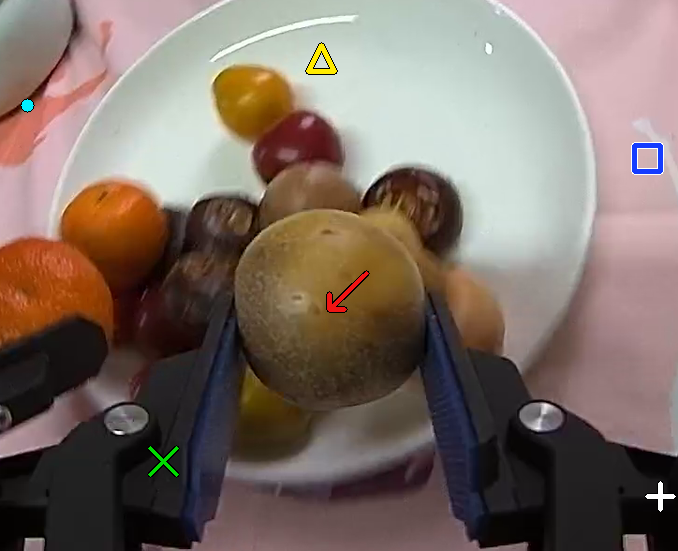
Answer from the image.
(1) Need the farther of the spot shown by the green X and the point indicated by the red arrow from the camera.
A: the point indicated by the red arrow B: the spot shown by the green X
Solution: A
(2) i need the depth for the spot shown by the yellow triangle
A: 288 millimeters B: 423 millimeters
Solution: A
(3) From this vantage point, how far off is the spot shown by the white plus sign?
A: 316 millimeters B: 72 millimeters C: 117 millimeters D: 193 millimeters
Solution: B
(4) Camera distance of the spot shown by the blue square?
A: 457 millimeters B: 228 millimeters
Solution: B
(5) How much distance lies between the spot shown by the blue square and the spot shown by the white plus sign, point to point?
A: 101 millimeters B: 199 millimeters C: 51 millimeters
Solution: B
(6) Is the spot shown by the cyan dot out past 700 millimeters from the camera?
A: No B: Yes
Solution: A
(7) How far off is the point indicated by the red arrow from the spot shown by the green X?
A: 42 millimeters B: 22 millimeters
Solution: A
